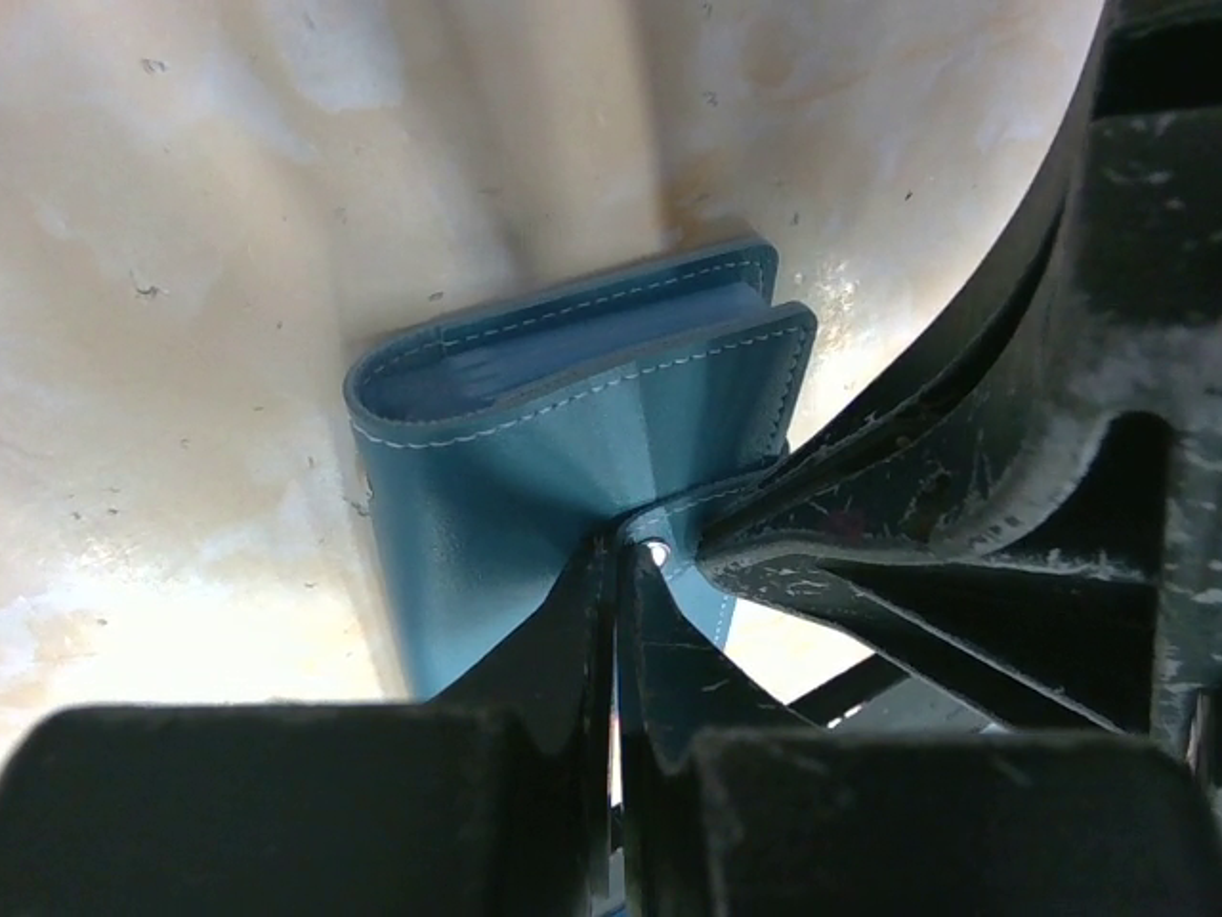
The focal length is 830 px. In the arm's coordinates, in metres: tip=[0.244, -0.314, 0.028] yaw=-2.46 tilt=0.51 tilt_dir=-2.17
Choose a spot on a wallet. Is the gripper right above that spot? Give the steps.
Wallet: pixel (568, 409)
Going straight down, the gripper lands at: (569, 502)
Error right in the picture ≈ -0.007 m
Error up in the picture ≈ 0.037 m
Picture right, in the arm's axes = (cos(yaw), sin(yaw)) = (cos(-2.46), sin(-2.46)) = (-0.777, -0.630)
Picture up, in the arm's axes = (-sin(yaw), cos(yaw)) = (0.630, -0.777)
Move = error right × picture right + error up × picture up = -0.007 × (-0.777, -0.630) + 0.037 × (0.630, -0.777) = (0.029, -0.024) m
Target = tip + move = (0.244, -0.314) + (0.029, -0.024) = (0.273, -0.338) m
Length of the move = √(0.029² + (-0.024)²) = 0.038 m
Lined up (within 0.02 m)? 0.038 ≥ 0.02, so no
